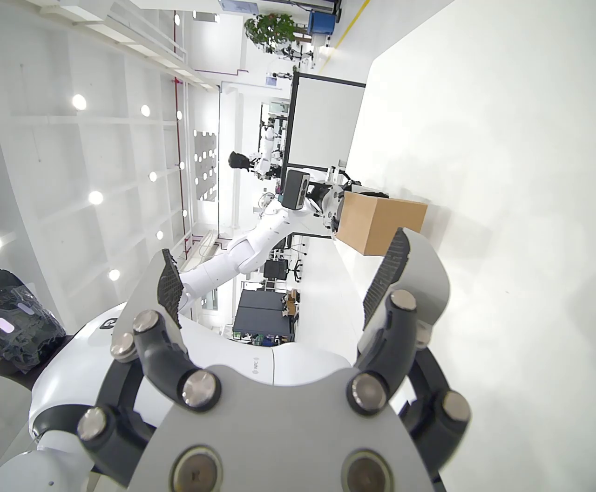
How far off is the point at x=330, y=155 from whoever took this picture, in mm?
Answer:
About 1016 millimeters
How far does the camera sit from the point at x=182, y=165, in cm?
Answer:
About 672.5 centimeters
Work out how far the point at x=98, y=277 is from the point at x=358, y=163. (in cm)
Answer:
About 542.2 centimeters
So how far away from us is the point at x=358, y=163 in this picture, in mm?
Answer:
About 676 millimeters
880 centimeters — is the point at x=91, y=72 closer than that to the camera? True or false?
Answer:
True
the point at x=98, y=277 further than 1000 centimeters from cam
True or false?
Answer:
False
